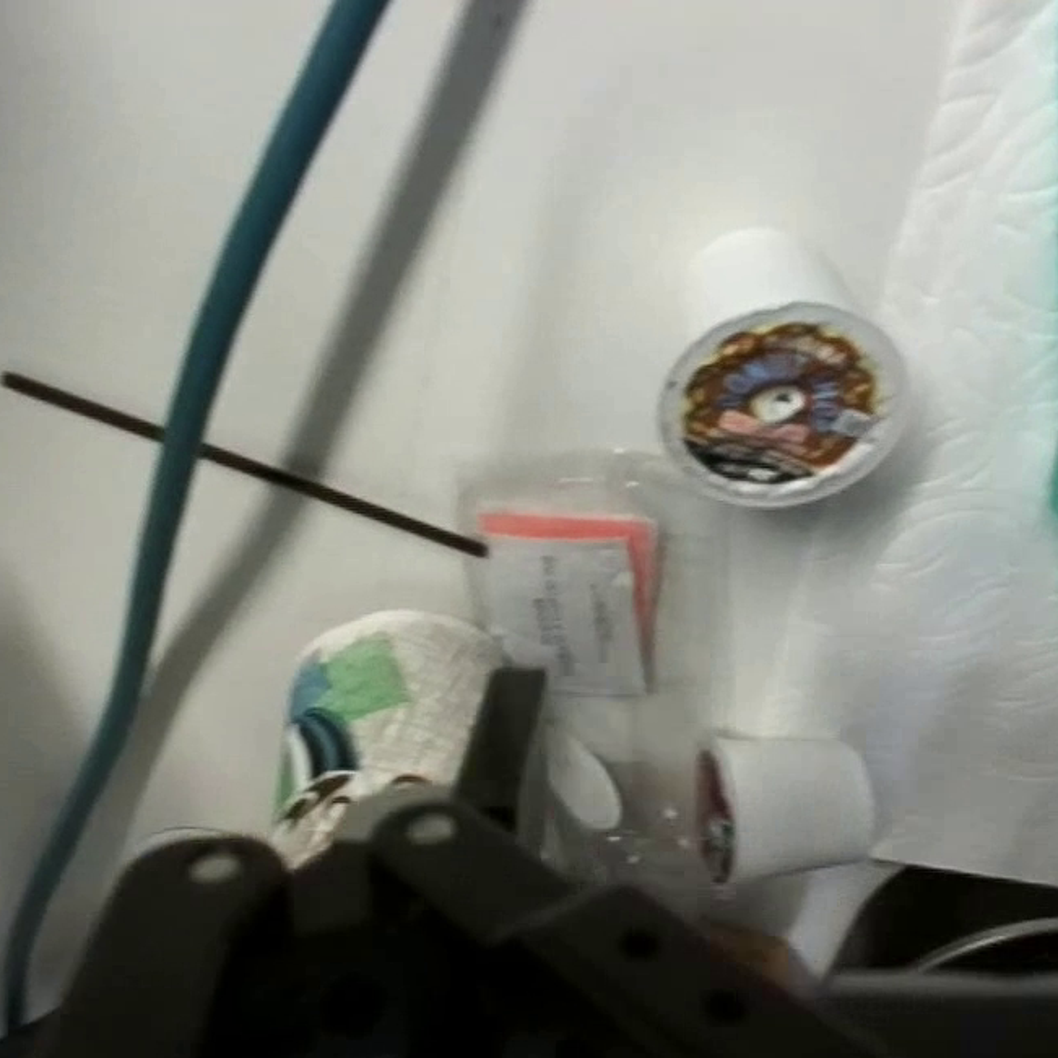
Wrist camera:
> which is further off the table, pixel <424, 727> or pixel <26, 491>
pixel <424, 727>
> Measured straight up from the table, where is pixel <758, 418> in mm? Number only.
45
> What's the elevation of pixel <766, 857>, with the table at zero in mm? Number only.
43
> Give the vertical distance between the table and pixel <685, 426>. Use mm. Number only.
45
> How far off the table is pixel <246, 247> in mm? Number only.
27
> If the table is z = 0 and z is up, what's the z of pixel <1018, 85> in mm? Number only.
0
